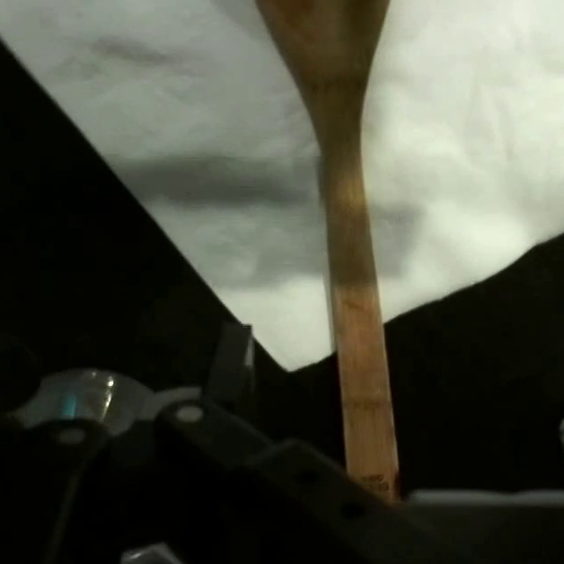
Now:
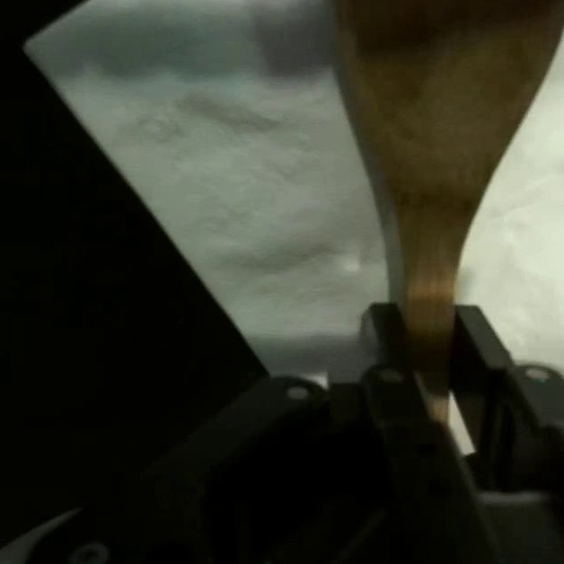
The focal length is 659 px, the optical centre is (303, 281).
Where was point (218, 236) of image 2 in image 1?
[135, 147]
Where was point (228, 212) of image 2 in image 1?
[141, 127]
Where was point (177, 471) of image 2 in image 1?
on the gripper
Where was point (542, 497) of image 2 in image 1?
on the gripper
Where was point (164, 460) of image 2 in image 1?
on the gripper
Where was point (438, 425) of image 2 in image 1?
on the gripper
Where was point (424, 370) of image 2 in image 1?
on the gripper
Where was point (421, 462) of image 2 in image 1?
on the gripper
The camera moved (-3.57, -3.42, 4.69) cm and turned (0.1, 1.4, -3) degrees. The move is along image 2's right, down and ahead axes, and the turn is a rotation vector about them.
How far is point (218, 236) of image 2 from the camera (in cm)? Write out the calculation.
Same point in image 1: (135, 147)
Lens distortion: small
Without the rotation = (135, 147) rotated by (-0.1, -1.4, 3) degrees = (125, 138)
Parallax in y = 138 - 236 = -98 px
Pixels from centre = 138 - 281 = -143 px
Depth = (focal length * move down - pixels from centre * move ahead) / parallax = (659 * (-3.42) - (-143) * 4.69) / (-98) = (-2253.78 - (-670.67)) / (-98) = -1583.11 / (-98) = 16.2 cm
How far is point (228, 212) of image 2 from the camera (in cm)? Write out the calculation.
Same point in image 1: (141, 127)
Lens distortion: small
Without the rotation = (141, 127) rotated by (-0.1, -1.4, 3) degrees = (132, 119)
Parallax in x = 132 - 228 = -96 px
Pixels from centre = 132 - 303 = -171 px
Depth = (focal length * move right - pixels from centre * move ahead) / parallax = (659 * (-3.57) - (-171) * 4.69) / (-96) = (-2352.63 - (-801.99)) / (-96) = -1550.64 / (-96) = 16.2 cm
